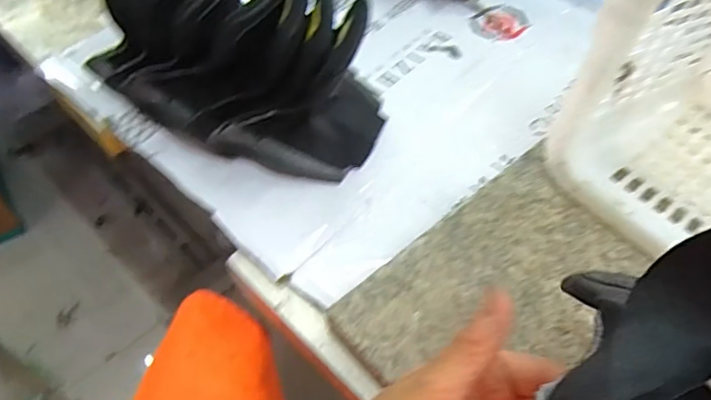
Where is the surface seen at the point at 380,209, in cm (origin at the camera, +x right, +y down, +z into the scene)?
(2.4, 0.9, 48.4)

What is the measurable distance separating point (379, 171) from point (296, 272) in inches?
5.14

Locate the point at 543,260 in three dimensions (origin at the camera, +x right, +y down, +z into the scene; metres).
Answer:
(0.152, 0.049, 0.419)

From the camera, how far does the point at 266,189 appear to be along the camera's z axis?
0.479 m

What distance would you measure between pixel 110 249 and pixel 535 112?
106.9 cm

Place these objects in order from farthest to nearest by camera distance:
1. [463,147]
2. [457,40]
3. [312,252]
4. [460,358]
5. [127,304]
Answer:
[127,304] > [457,40] > [463,147] > [312,252] > [460,358]

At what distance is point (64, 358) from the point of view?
106.4cm

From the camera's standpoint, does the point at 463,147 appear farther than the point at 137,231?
No

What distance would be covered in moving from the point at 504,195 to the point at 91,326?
3.328 ft

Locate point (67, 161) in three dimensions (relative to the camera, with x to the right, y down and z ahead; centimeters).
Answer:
(-77.1, -10.1, 140.4)

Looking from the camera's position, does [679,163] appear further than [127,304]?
No

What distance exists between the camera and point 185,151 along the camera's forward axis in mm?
500

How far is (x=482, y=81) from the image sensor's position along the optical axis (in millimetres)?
578

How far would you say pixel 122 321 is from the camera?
1.157 m

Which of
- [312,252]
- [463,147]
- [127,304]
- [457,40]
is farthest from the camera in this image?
[127,304]

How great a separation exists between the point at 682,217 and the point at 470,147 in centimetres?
19.2

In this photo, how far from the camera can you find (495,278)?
0.409 meters

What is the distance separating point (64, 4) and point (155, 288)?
28.90 inches

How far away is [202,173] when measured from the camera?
485 mm

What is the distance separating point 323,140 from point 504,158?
17.6 centimetres

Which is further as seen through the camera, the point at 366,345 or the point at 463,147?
the point at 463,147

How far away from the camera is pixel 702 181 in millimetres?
466

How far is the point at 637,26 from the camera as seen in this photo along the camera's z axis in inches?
14.90
